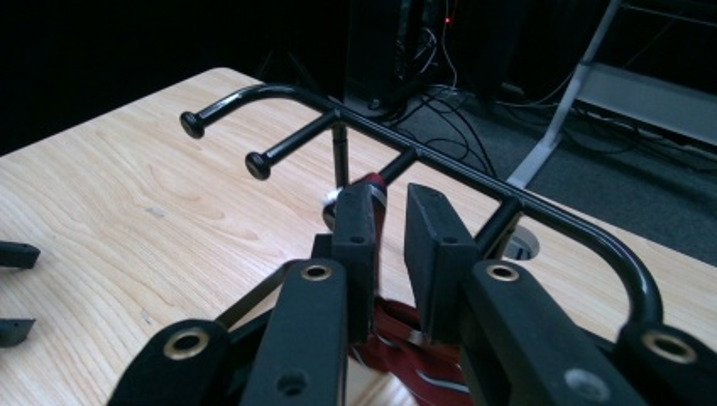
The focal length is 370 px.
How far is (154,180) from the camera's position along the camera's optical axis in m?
0.423

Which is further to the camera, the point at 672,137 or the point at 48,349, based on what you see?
the point at 672,137

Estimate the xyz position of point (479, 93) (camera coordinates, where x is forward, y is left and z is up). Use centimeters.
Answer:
(159.7, -52.9, 47.4)

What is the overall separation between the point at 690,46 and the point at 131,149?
1772 millimetres

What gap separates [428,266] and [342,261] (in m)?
0.019

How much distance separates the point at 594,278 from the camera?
0.337 metres

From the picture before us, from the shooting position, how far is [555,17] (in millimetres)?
1555

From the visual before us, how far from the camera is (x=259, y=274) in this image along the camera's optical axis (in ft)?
1.091

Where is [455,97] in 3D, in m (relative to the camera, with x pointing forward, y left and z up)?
(1.868, -0.498, 0.536)

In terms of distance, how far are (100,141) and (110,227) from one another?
17.0 centimetres

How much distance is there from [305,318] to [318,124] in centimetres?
12.2

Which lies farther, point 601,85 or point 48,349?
point 601,85

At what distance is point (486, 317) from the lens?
0.064 m

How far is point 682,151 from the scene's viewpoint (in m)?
1.570

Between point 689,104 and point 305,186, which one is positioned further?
point 689,104

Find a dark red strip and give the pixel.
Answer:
(377,192)

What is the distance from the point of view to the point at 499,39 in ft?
4.541

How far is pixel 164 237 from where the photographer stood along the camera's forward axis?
0.362m
